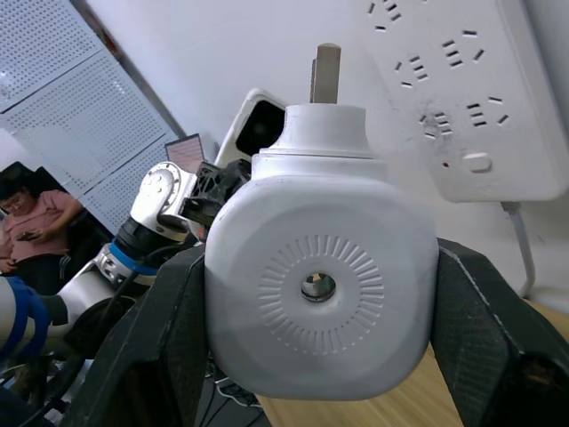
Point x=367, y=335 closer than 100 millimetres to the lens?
Yes
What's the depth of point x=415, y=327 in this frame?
83 millimetres or so.
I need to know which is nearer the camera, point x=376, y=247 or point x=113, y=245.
That's point x=376, y=247.
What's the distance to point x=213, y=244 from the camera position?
I'd say 82 millimetres.
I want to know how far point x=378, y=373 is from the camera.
About 84 millimetres from the camera.
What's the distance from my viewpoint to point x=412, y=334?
Looks like 83 millimetres.
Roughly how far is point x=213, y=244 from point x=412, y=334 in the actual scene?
Looks like 51 millimetres.
